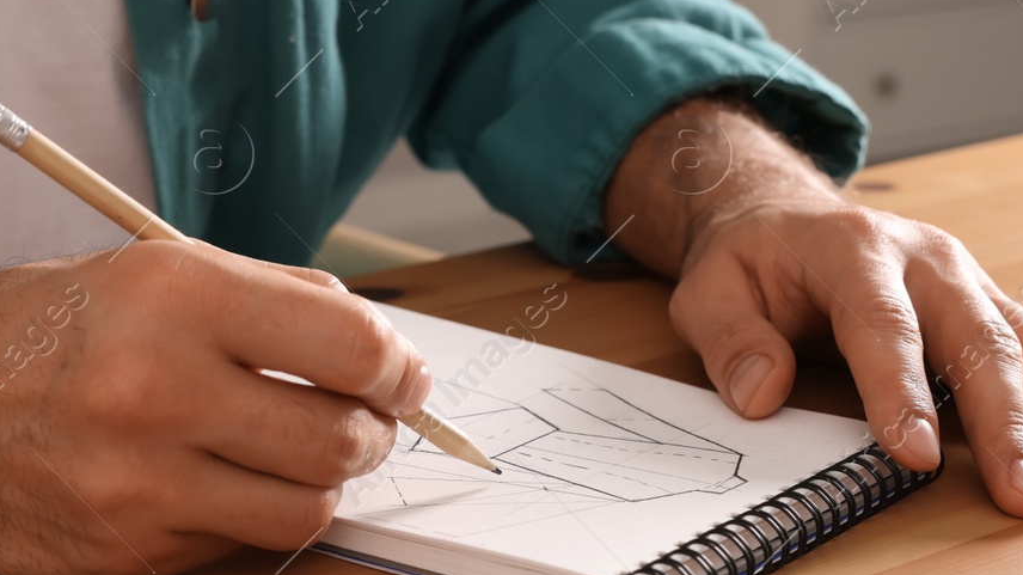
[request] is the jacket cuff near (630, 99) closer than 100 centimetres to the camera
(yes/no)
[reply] Yes.
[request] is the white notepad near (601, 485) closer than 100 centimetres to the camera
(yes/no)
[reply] Yes.
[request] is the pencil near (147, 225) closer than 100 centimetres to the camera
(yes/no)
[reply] Yes.
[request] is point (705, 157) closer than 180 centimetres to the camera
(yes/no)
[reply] Yes.
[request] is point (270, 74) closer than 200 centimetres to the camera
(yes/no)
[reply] Yes.
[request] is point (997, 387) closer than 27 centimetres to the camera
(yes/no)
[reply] No.
